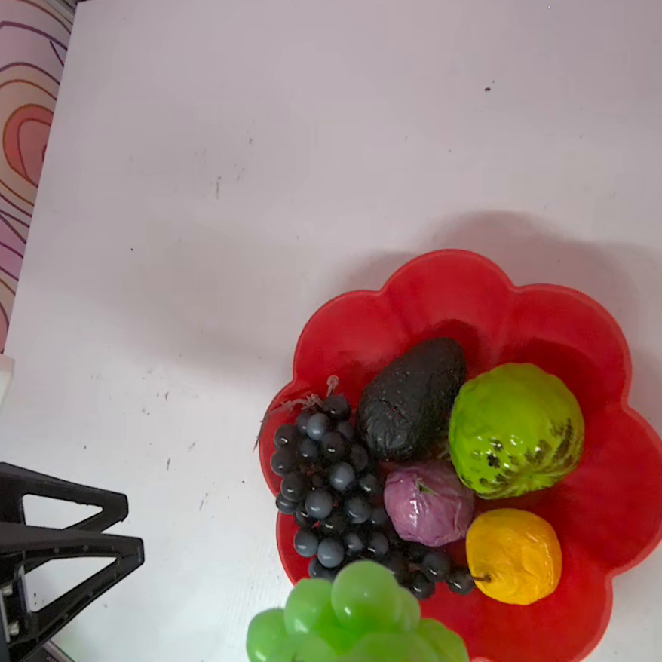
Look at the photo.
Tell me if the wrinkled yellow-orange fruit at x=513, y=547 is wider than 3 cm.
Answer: Yes.
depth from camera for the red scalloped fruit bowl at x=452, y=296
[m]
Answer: About 0.343 m.
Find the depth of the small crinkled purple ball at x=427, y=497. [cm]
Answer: About 31.8 cm.
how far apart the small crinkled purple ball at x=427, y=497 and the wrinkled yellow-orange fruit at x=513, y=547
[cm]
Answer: About 5.5 cm.
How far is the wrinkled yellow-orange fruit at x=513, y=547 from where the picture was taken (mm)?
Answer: About 291 mm.
